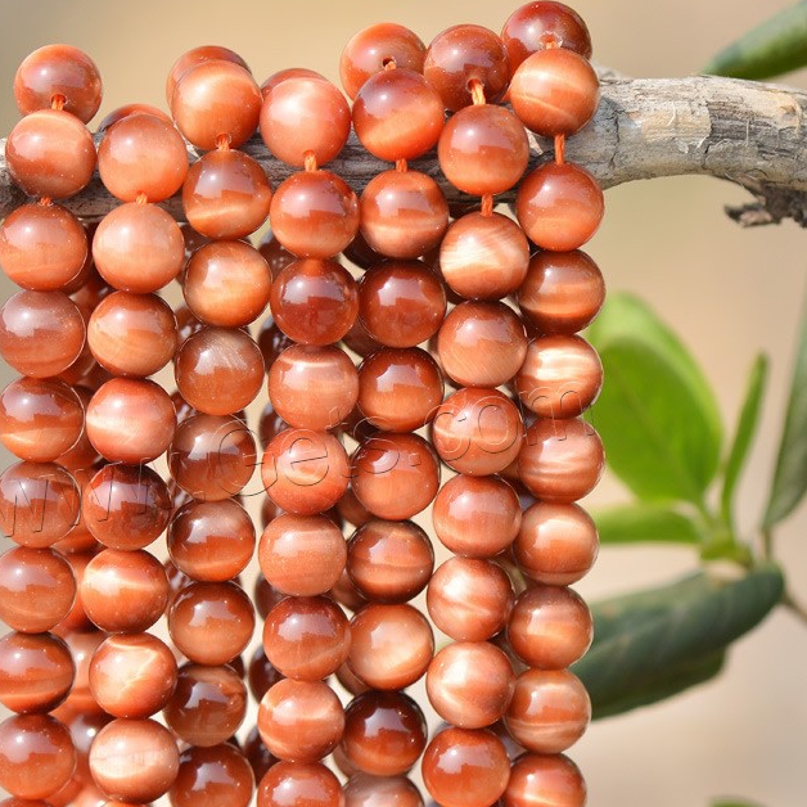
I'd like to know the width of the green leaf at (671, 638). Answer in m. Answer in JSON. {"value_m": 0.012}
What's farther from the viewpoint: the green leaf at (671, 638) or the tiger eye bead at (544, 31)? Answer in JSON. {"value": "green leaf"}
